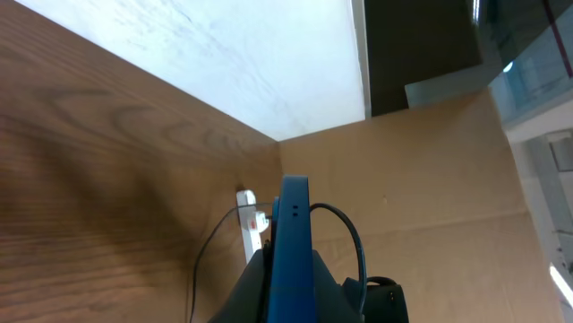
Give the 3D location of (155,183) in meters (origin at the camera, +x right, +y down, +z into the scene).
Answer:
(-0.216, 0.035, 0.470)

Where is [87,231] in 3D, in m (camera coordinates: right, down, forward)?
(-0.239, 0.082, 0.342)

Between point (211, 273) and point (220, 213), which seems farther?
point (220, 213)

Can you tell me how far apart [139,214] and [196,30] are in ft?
0.921

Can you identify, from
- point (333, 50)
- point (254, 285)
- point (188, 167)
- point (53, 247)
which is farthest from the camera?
point (188, 167)

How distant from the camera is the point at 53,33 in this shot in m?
0.350

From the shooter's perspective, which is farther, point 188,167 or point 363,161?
point 363,161

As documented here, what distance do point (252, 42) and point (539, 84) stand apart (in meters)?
3.069

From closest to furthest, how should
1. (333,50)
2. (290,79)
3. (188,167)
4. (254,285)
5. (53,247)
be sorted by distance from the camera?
(254,285) < (53,247) < (333,50) < (188,167) < (290,79)

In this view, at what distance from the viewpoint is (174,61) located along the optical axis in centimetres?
48.8

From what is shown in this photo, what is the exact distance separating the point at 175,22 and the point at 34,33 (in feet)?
0.514

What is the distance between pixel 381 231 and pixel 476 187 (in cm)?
33.1

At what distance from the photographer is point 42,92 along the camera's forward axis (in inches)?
12.78

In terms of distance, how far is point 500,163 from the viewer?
89.5 centimetres

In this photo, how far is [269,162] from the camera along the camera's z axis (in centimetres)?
104.2

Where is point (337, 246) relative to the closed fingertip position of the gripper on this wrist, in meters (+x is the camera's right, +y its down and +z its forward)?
(0.180, 0.272, 0.961)

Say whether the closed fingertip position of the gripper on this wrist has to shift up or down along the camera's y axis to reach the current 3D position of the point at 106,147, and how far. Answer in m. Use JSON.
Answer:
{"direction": "up", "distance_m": 0.053}

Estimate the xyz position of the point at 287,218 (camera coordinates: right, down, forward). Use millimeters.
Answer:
(0, 17, 87)

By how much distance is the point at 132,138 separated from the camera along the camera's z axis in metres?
0.440

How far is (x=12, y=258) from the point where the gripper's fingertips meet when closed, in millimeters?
314

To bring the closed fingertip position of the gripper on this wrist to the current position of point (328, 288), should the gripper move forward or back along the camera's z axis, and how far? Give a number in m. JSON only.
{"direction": "back", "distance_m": 0.029}

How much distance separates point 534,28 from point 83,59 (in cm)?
338.5

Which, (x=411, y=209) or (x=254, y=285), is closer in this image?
(x=254, y=285)

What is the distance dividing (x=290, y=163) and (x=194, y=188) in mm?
621

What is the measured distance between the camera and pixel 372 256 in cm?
100.7

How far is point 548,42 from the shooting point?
7.969 ft

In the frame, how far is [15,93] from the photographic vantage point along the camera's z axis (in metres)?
0.298
